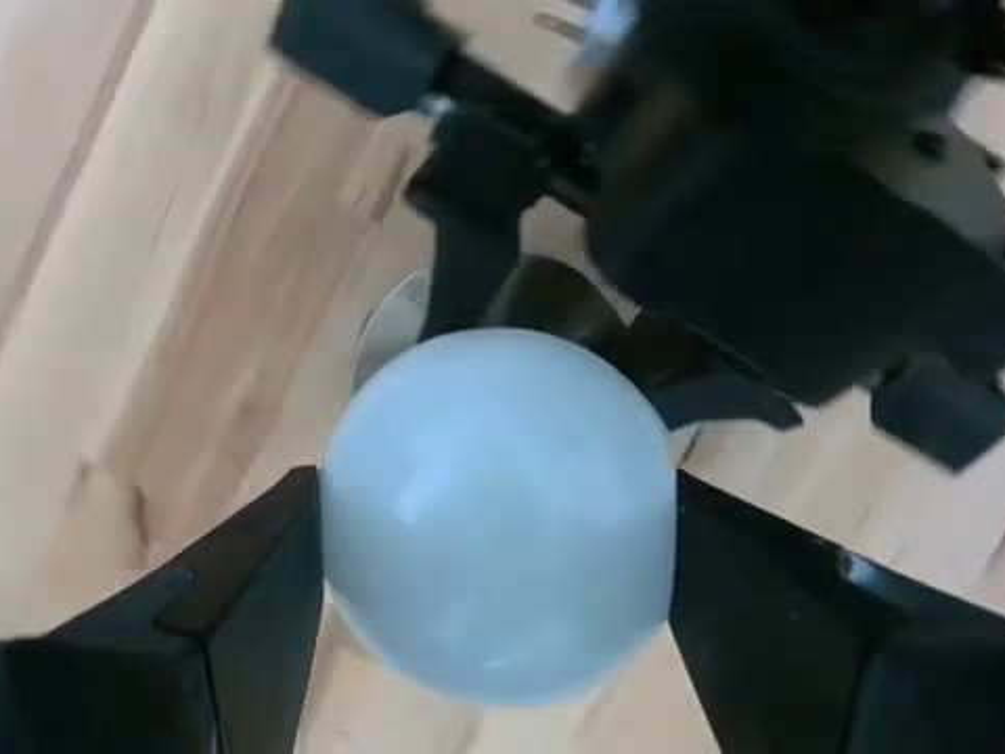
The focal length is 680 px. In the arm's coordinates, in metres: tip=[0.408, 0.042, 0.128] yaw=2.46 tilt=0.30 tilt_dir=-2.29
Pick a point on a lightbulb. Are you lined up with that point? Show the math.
Lightbulb: pixel (503, 480)
Where the gripper would land: (489, 497)
Gap right in the image ≈ -0.001 m
Gap up in the image ≈ 0.007 m
Image right, in the arm's axes = (cos(yaw), sin(yaw)) = (cos(2.46), sin(2.46)) = (-0.777, 0.630)
Image up, in the arm's axes = (-sin(yaw), cos(yaw)) = (-0.630, -0.777)
Move = gap right × image right + gap up × image up = -0.001 × (-0.777, 0.630) + 0.007 × (-0.630, -0.777) = (-0.004, -0.006) m
New position = tip + move = (0.408, 0.042) + (-0.004, -0.006) = (0.404, 0.036) m
Length of the move = √((-0.004)² + (-0.006)²) = 0.007 m
Lined up (within 0.02 m)? 0.007 < 0.02, so yes
